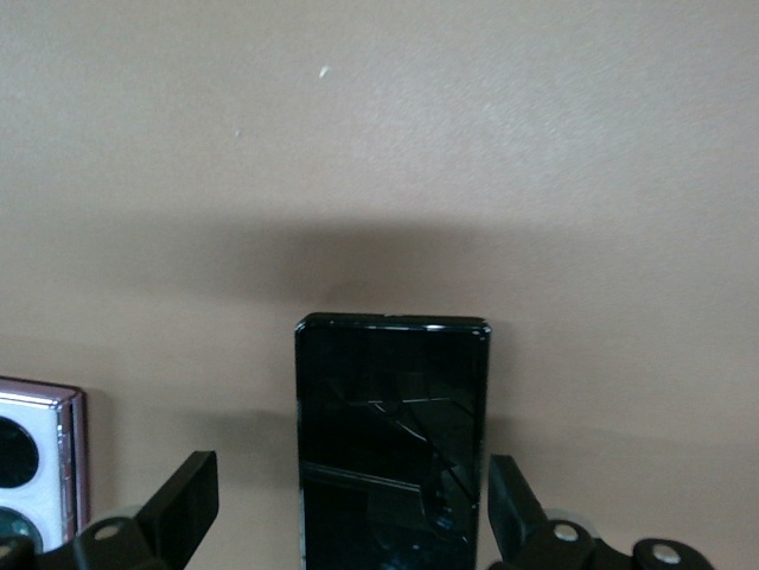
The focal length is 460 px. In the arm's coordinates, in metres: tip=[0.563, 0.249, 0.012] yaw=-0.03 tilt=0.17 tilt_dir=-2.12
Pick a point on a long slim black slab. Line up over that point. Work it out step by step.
Long slim black slab: pixel (391, 441)
Spot straight below the gripper: (357, 452)
Error right in the image ≈ 0.013 m
Error up in the image ≈ 0.005 m
Image right, in the arm's axes = (cos(yaw), sin(yaw)) = (cos(-0.03), sin(-0.03)) = (1.000, -0.030)
Image up, in the arm's axes = (-sin(yaw), cos(yaw)) = (0.030, 1.000)
Move = error right · image right + error up · image up = 0.013 · (1.000, -0.030) + 0.005 · (0.030, 1.000) = (0.013, 0.005) m
Target = tip + move = (0.563, 0.249) + (0.013, 0.005) = (0.576, 0.254) m
Distance to move = √(0.013² + 0.005²) = 0.014 m
Lined up already (within 0.02 m)? 0.014 < 0.02, so yes
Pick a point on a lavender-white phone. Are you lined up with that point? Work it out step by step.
Lavender-white phone: pixel (36, 456)
Spot straight below the gripper: (357, 452)
Error right in the image ≈ -0.128 m
Error up in the image ≈ -0.004 m
Image right, in the arm's axes = (cos(yaw), sin(yaw)) = (cos(-0.03), sin(-0.03)) = (1.000, -0.030)
Image up, in the arm's axes = (-sin(yaw), cos(yaw)) = (0.030, 1.000)
Move = error right · image right + error up · image up = -0.128 · (1.000, -0.030) + (-0.004) · (0.030, 1.000) = (-0.128, 0.000) m
Target = tip + move = (0.563, 0.249) + (-0.128, 0.000) = (0.435, 0.249) m
Distance to move = √((-0.128)² + 0.000²) = 0.128 m
Lined up (within 0.02 m)? 0.128 ≥ 0.02, so no
